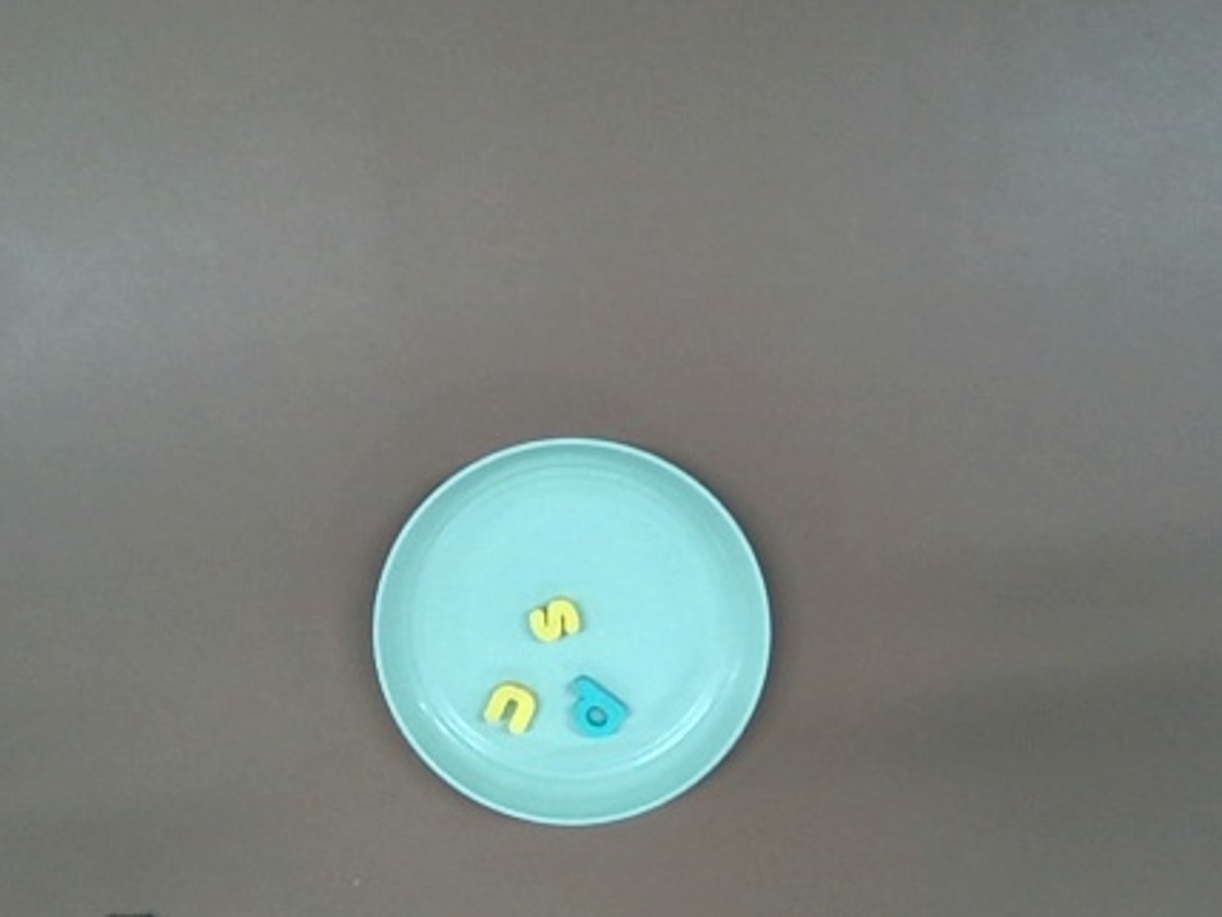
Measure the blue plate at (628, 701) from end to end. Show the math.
Actual size ~ 19.9 cm
Endpoints: (374, 632), (770, 632)
Size in the image = 770 - 374 = 396 px
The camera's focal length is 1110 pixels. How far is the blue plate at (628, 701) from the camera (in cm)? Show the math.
Distance from the camera = focal length * actual size / size in the image = 1110 * 19.9 / 396 = 55.8 cm
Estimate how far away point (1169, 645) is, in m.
0.566
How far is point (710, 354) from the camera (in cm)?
55.1
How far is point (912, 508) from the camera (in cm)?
56.0
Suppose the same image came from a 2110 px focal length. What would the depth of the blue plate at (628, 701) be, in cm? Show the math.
Distance from the camera = focal length * actual size / size in the image = 2110 * 19.9 / 396 = 106.0 cm
